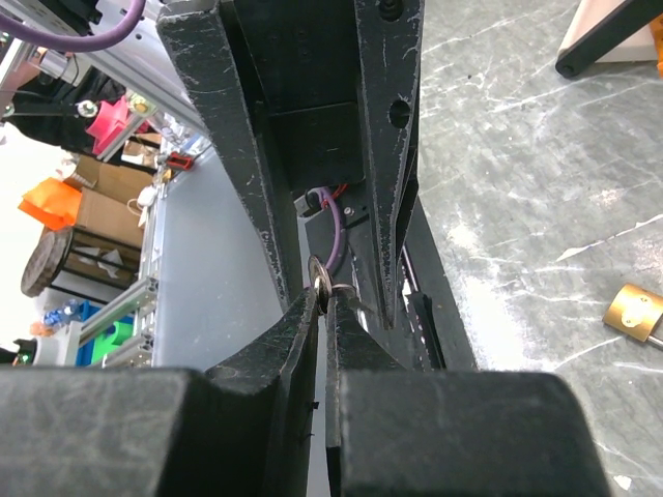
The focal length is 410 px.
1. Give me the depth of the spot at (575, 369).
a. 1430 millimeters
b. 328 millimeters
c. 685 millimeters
b
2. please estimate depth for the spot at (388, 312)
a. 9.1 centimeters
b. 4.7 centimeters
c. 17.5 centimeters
c
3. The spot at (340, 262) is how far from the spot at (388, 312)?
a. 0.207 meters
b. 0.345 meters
b
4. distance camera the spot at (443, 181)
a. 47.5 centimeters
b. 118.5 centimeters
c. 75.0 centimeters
a
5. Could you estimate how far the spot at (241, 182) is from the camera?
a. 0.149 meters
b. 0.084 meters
a
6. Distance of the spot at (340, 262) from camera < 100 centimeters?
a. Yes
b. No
a
